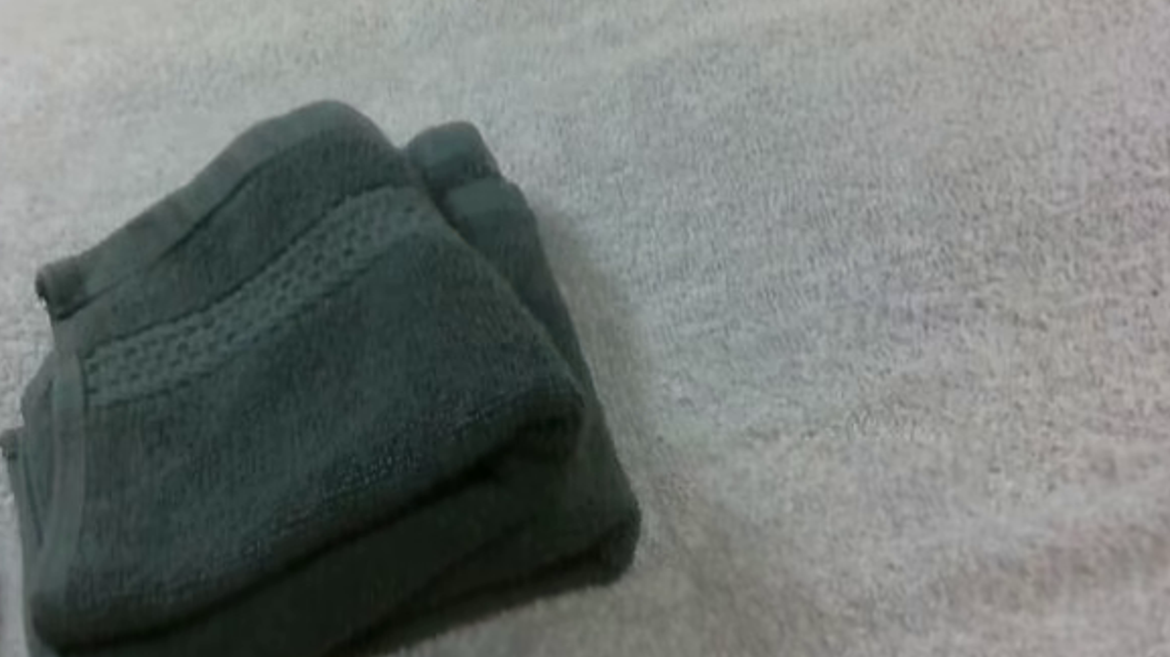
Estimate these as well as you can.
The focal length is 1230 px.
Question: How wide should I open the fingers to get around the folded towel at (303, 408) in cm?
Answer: 16.1 cm

